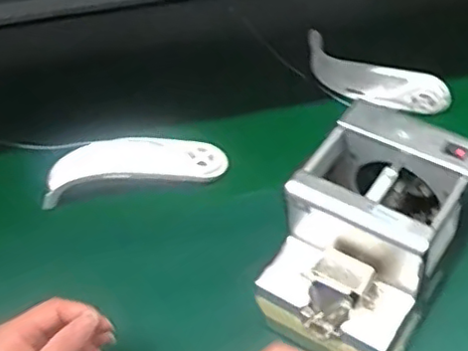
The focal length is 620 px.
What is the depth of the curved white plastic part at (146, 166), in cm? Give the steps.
Endpoints: (46, 185), (225, 153)
True span ≈ 20.4 cm
Span in the image = sqrt((225 - 46)^2 + (185 - 153)^2) = 182 px
Distance = focal length * true span / span in the image = 620 * 20.4 / 182 = 69.5 cm
